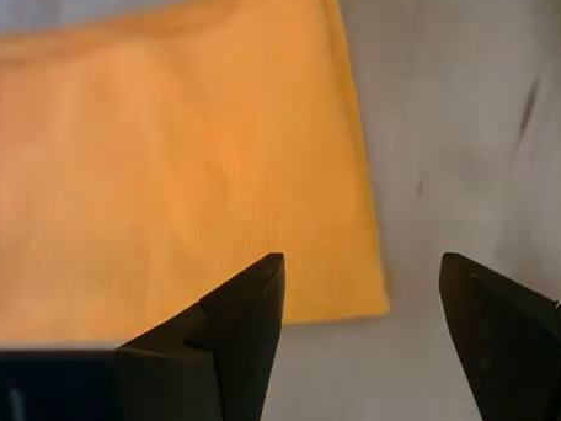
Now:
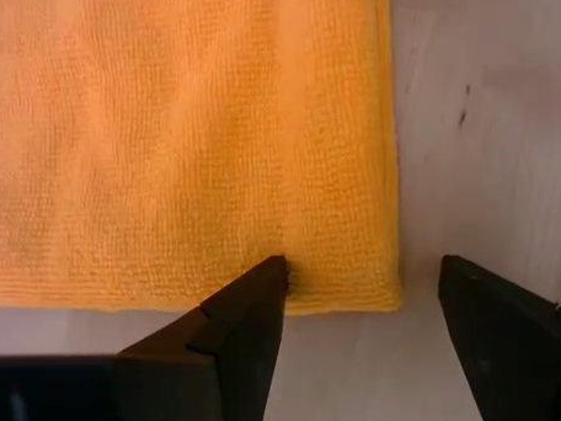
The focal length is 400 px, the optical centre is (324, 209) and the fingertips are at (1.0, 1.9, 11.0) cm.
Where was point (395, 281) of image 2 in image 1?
[384, 293]
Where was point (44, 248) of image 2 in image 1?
[143, 295]
